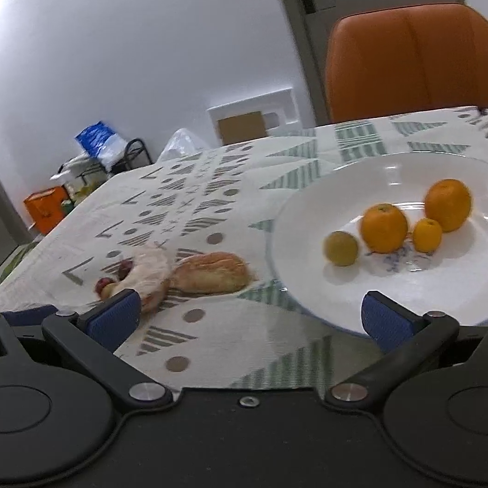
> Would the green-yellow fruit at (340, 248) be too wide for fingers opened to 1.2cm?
Yes.
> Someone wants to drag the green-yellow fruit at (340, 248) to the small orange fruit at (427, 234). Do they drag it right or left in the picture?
Right.
